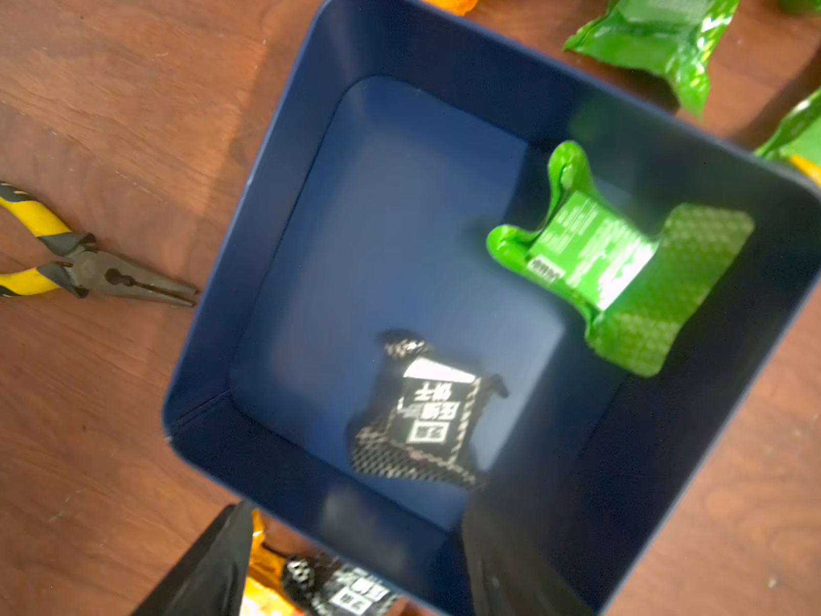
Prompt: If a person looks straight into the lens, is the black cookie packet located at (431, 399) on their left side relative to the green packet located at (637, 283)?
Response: No

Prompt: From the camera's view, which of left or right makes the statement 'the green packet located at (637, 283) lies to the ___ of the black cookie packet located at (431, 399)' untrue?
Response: Left

